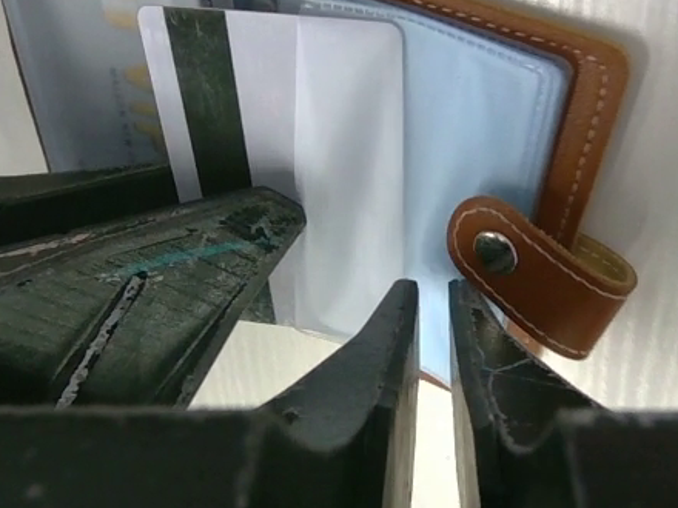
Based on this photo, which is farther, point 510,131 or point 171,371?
point 171,371

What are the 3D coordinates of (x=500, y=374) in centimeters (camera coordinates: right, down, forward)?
(2.2, 1.6, 8.8)

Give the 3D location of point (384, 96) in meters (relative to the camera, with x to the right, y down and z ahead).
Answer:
(0.009, -0.032, 0.134)

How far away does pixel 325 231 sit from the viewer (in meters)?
0.159

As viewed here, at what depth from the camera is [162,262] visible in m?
0.146

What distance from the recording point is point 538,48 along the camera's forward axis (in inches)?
4.56

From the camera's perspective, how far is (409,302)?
0.126 meters

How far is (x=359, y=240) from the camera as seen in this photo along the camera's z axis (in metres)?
0.158

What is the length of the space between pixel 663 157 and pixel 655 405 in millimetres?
63

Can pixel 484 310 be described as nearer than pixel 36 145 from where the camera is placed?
Yes

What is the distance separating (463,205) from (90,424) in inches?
4.12

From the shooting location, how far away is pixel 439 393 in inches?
7.35

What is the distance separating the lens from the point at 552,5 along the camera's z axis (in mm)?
112

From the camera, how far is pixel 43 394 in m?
0.156

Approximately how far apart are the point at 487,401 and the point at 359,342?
0.029 meters

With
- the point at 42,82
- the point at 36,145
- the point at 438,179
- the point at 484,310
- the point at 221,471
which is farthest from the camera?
the point at 36,145

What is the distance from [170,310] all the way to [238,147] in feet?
0.127

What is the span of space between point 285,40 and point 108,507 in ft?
0.376

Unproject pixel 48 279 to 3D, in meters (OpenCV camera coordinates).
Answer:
(-0.057, 0.005, 0.143)

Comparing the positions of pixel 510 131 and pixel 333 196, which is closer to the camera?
pixel 510 131

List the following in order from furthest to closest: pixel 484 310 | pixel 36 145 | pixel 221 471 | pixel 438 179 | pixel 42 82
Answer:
1. pixel 36 145
2. pixel 42 82
3. pixel 438 179
4. pixel 484 310
5. pixel 221 471

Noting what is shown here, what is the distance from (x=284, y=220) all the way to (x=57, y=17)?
0.076m

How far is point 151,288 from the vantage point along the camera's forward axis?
149mm
